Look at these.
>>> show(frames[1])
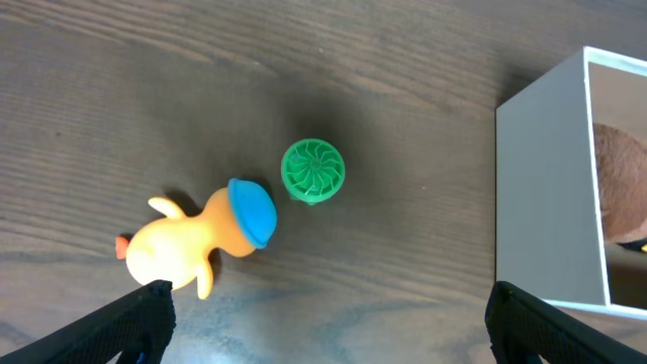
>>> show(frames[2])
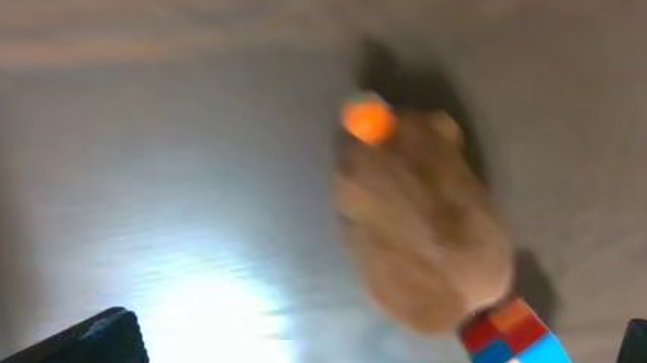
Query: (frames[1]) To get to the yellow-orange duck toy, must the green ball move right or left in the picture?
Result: left
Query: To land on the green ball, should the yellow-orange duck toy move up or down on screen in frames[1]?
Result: up
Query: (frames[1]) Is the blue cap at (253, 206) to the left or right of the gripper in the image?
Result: left
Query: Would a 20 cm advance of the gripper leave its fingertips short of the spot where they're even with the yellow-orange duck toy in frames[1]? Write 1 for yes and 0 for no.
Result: 0
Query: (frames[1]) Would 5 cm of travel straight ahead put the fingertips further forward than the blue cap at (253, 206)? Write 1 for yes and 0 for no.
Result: 0
